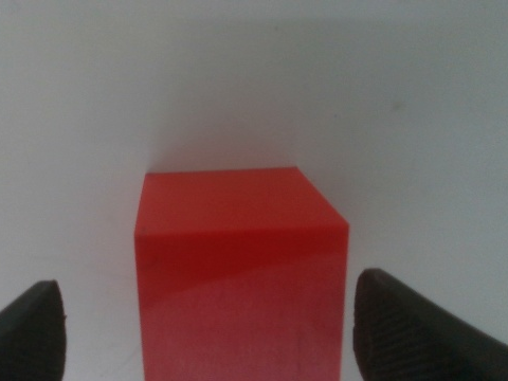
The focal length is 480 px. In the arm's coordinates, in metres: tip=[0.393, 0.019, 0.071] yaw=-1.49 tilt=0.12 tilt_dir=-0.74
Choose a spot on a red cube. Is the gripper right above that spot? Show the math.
Red cube: pixel (241, 270)
Where the gripper would land: (213, 315)
Offset right in the image ~ 0.008 m
Offset up in the image ~ 0.011 m
Image right, in the arm's axes = (cos(yaw), sin(yaw)) = (cos(-1.49), sin(-1.49)) = (0.081, -0.997)
Image up, in the arm's axes = (-sin(yaw), cos(yaw)) = (0.997, 0.081)
Move = offset right * image right + offset up * image up = 0.008 * (0.081, -0.997) + 0.011 * (0.997, 0.081) = (0.012, -0.007) m
Target = tip + move = (0.393, 0.019) + (0.012, -0.007) = (0.405, 0.012) m
Distance to move = sqrt(0.012**2 + (-0.007)**2) = 0.014 m
Lined up (within 0.02 m)? 0.014 < 0.02, so yes
